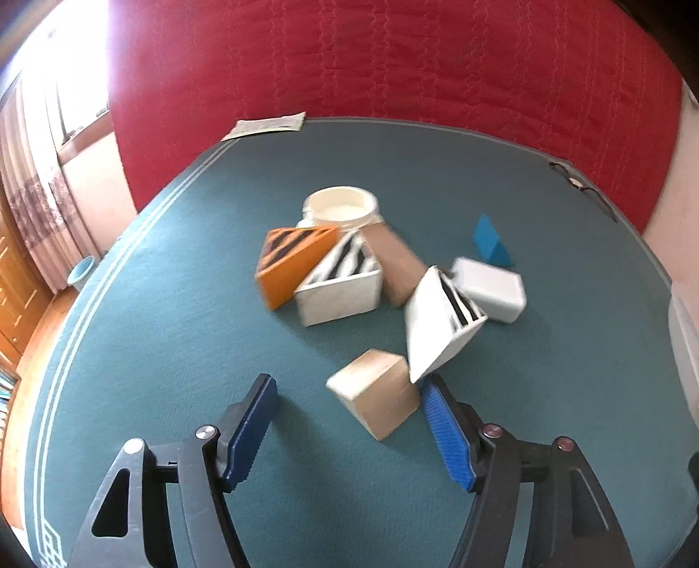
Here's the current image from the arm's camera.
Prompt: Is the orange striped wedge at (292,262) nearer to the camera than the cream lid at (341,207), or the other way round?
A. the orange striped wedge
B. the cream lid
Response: A. the orange striped wedge

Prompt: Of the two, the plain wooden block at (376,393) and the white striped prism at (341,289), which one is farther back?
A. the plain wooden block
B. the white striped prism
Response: B. the white striped prism

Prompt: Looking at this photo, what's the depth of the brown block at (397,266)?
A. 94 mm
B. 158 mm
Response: B. 158 mm

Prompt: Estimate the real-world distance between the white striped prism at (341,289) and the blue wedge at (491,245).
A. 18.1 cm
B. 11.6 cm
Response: B. 11.6 cm

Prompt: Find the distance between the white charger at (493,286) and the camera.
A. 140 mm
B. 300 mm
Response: A. 140 mm

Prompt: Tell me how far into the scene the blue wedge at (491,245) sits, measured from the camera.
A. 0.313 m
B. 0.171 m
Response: B. 0.171 m

